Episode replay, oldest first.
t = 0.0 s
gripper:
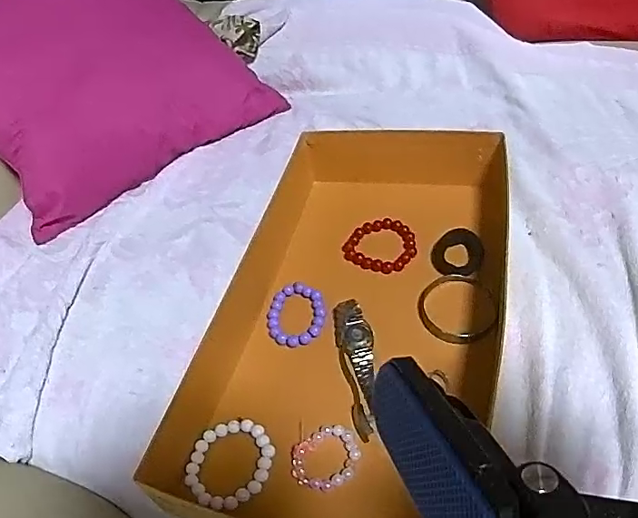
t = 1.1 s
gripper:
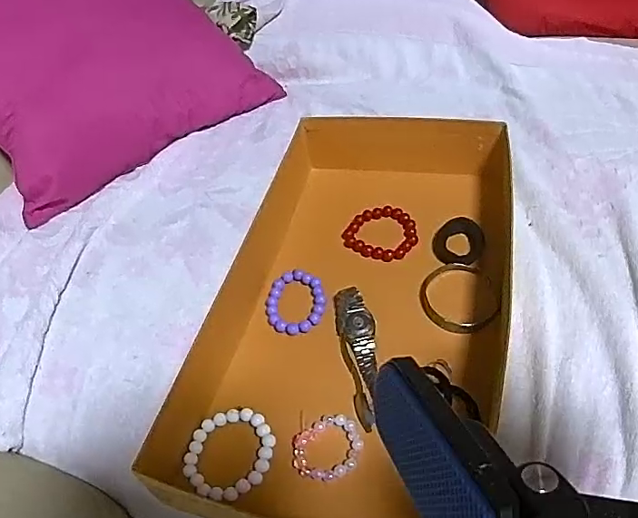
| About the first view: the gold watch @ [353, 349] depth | 40.4 cm |
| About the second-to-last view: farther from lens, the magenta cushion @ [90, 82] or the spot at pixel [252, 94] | the spot at pixel [252, 94] |
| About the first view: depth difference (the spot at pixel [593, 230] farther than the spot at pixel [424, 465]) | 37.1 cm |
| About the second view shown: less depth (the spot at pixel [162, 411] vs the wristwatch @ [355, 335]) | the spot at pixel [162, 411] |
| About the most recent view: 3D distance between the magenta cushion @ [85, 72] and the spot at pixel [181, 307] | 32.6 cm |
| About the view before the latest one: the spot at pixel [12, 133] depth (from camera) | 55.9 cm |
